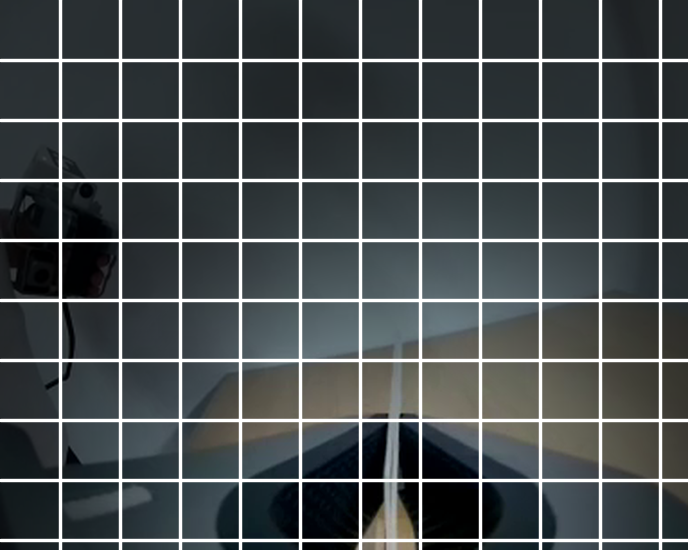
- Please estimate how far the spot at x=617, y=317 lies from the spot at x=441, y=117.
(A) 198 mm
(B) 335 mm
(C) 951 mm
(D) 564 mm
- (D)
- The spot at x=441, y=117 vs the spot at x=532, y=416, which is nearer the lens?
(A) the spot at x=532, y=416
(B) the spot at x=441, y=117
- (A)
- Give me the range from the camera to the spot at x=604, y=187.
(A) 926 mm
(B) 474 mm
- (B)
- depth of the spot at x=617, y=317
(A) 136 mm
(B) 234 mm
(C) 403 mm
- (C)
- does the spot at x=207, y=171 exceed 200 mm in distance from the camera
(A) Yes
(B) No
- (A)
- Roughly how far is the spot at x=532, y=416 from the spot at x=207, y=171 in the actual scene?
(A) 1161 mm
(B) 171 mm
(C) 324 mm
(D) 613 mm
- (D)
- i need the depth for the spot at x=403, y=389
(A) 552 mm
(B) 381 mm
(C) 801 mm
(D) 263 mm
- (B)
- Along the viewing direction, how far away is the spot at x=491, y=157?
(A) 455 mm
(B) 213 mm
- (A)
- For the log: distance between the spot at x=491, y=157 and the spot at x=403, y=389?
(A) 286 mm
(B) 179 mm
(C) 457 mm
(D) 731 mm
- (C)
